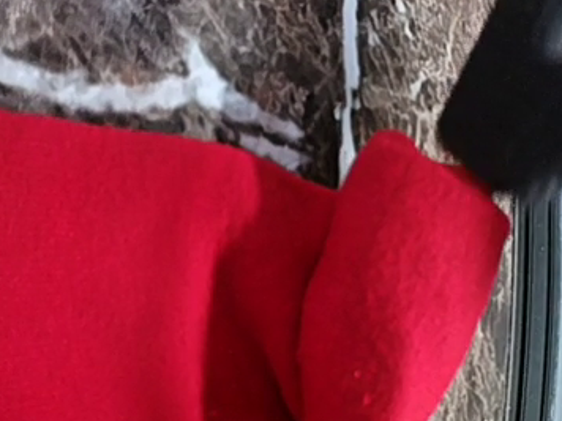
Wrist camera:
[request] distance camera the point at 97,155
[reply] about 2.7 inches
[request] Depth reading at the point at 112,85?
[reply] about 3.0 inches
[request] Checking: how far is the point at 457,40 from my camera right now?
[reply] about 6.2 inches
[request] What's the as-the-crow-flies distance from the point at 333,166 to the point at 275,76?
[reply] about 0.9 inches
